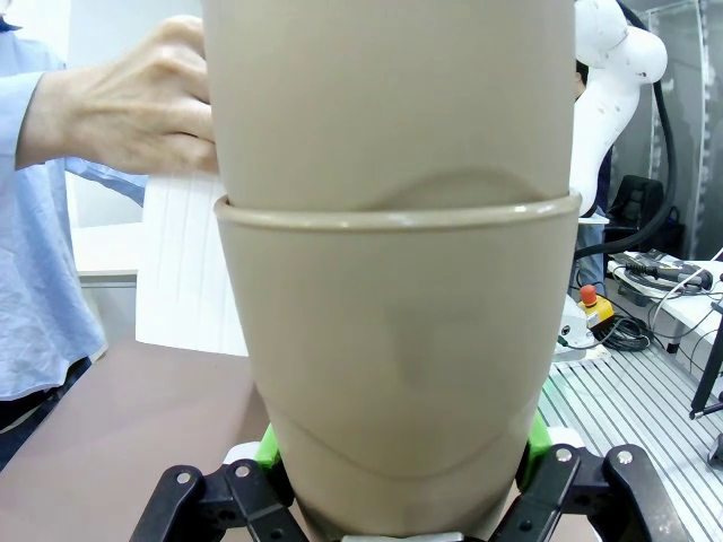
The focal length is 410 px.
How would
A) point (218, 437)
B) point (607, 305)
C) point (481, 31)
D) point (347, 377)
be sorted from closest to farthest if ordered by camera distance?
1. point (481, 31)
2. point (347, 377)
3. point (218, 437)
4. point (607, 305)

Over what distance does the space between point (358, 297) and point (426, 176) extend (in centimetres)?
2.1

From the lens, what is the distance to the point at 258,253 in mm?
68

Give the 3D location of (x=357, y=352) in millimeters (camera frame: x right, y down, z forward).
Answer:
(-1, 13, 69)

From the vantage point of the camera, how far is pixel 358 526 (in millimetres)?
91

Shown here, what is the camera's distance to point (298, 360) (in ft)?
0.242

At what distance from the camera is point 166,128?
0.580 ft

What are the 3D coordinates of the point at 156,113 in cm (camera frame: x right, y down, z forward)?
(-10.1, -8.1, 17.2)

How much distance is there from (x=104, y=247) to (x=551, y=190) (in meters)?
1.450

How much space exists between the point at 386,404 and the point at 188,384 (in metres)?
0.489

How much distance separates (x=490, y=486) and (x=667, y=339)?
3.094 ft

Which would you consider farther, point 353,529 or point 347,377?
point 353,529

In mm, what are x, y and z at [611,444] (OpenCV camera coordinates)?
(395, 262, 526)

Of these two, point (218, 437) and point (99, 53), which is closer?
point (218, 437)

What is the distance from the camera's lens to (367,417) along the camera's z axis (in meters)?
0.074

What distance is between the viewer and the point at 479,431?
0.257 feet

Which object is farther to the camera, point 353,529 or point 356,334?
point 353,529

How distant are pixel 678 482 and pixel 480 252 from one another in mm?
647

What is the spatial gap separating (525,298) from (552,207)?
0.65 inches

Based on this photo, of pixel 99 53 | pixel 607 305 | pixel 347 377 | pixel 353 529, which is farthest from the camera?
pixel 99 53

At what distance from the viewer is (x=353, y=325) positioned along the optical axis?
0.219 ft

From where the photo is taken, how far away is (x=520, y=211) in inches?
2.38

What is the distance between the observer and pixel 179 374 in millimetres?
508
